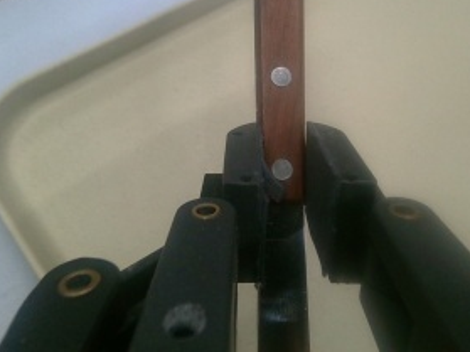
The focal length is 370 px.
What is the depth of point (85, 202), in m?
0.148
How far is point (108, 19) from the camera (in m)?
0.188
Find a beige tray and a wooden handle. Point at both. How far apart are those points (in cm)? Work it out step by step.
Beige tray: at (455, 32), depth ≈ 22.3 cm
Wooden handle: at (278, 145), depth ≈ 9.6 cm
Offset across the image ≈ 14.0 cm
Depth offset = 22.3 - 9.6 = 12.7 cm
Straight-line distance = √(offset across the image² + depth offset²) = √(14.0² + 12.7²) = 18.9 cm
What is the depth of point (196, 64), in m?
0.182
